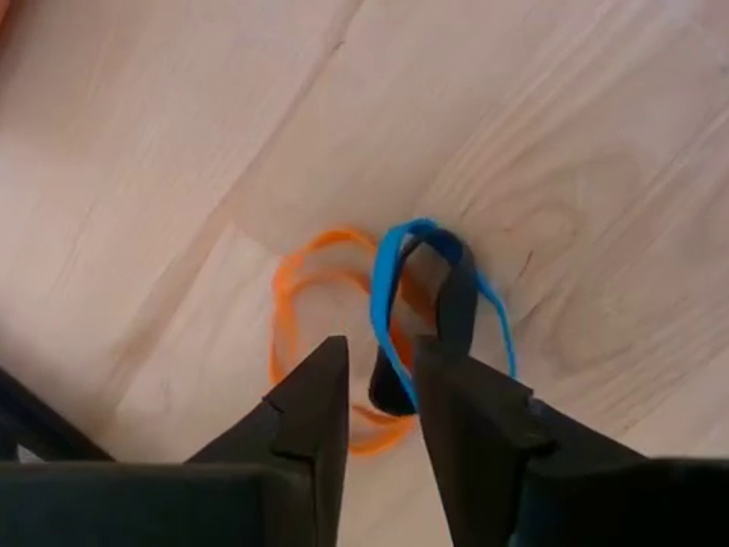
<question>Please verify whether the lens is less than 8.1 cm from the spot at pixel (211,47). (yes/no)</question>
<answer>No.</answer>
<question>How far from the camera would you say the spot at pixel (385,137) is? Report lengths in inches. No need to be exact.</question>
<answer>6</answer>
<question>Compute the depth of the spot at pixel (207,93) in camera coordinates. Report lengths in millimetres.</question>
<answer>154</answer>
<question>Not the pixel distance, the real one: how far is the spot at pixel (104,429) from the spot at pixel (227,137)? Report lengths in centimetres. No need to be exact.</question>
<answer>13</answer>
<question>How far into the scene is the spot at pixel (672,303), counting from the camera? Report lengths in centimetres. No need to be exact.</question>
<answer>14</answer>
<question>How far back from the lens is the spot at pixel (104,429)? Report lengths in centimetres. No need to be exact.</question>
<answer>20</answer>
